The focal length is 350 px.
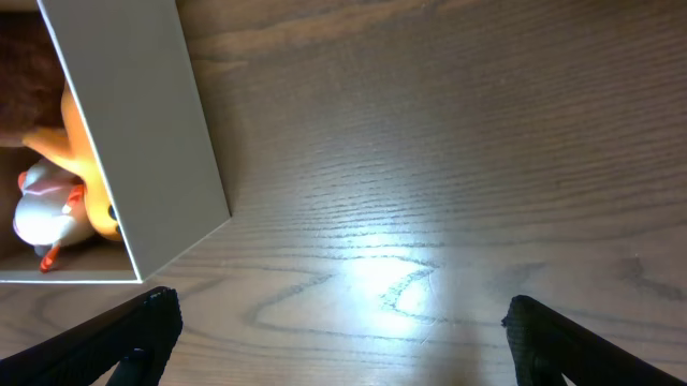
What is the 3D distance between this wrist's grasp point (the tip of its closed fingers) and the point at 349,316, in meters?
0.23

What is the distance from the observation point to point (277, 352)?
343mm

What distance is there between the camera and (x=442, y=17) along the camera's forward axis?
0.712 ft

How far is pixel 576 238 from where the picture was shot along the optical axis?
0.780 ft

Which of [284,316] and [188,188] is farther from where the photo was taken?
[284,316]

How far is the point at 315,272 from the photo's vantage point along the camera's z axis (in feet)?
0.99

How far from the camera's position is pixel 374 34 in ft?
0.76

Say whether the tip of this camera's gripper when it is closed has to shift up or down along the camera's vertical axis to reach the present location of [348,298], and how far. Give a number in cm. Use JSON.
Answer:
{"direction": "down", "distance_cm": 5.8}

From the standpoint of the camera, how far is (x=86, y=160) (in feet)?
0.79

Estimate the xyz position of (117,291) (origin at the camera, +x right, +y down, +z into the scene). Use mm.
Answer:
(-243, 109, 377)

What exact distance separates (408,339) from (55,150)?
12.11 inches

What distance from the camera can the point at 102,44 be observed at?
0.657 ft

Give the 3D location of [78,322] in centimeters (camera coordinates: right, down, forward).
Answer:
(-31.3, 15.7, 41.3)

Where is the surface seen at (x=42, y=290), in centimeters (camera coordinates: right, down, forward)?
(-35.5, 11.7, 41.1)

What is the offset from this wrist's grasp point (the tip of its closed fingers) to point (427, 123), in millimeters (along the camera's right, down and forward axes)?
(60, -81, 145)

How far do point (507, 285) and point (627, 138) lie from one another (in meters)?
0.12

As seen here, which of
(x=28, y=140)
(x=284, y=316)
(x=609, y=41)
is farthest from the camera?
(x=284, y=316)

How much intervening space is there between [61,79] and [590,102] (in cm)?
35.2

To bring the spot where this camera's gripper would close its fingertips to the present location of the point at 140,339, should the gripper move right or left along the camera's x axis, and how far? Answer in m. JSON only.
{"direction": "left", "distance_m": 0.045}

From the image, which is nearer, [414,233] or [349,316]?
[414,233]

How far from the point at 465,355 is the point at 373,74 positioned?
9.37 inches

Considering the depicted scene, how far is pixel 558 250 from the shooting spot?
9.58 inches

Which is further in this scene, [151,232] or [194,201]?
[194,201]

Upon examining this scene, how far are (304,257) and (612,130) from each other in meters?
0.24

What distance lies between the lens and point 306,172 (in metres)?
0.27

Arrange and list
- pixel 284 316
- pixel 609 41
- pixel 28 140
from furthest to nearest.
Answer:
1. pixel 284 316
2. pixel 28 140
3. pixel 609 41

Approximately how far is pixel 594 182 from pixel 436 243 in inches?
4.35
